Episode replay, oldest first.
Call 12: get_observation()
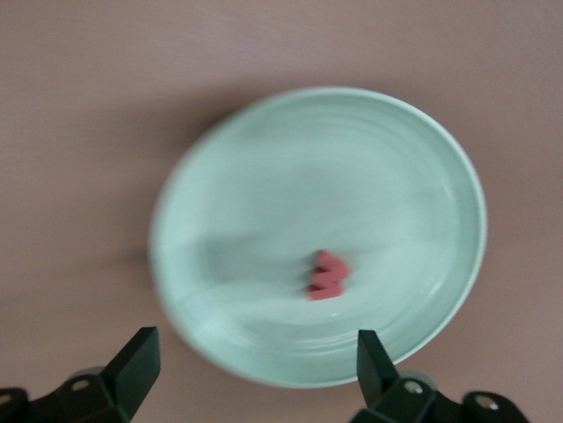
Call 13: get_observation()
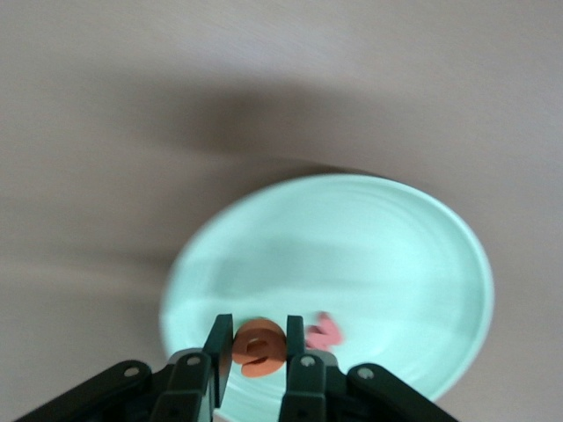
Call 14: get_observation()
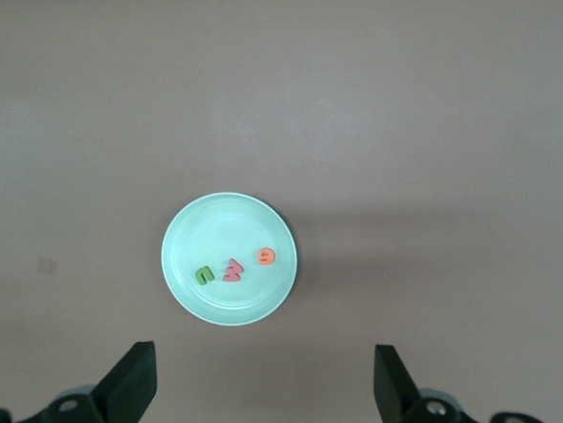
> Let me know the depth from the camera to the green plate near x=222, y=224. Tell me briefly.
About 557 mm from the camera.
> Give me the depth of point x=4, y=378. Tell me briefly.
It's roughly 626 mm from the lens.
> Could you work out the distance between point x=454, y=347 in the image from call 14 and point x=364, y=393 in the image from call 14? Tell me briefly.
They're about 157 mm apart.
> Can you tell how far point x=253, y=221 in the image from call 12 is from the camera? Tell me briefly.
It's 214 mm away.
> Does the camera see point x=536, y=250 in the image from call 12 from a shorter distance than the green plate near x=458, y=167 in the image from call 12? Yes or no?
No
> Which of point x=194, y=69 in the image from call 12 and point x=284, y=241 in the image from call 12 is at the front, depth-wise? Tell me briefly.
Point x=194, y=69 in the image from call 12.
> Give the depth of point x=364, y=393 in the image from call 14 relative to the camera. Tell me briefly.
Somewhere near 578 mm.
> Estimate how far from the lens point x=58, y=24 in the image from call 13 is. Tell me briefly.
Close to 163 mm.
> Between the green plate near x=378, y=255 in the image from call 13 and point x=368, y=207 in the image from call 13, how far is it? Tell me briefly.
~35 mm
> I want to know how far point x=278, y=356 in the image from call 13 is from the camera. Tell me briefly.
Estimated at 149 mm.
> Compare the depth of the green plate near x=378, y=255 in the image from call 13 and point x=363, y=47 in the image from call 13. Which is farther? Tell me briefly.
The green plate near x=378, y=255 in the image from call 13.
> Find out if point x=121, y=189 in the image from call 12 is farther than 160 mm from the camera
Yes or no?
Yes
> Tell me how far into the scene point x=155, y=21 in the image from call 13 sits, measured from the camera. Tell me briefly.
I'd say 165 mm.
